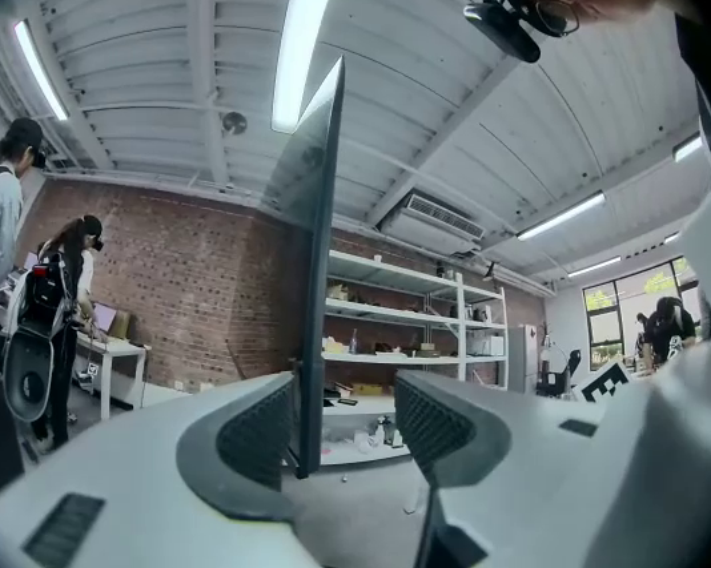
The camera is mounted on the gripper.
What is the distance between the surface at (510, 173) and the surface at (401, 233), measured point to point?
It's about 150 centimeters.
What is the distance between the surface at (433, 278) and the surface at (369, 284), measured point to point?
It's about 77 centimeters.
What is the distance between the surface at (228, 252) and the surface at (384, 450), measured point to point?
It's about 248 centimeters.
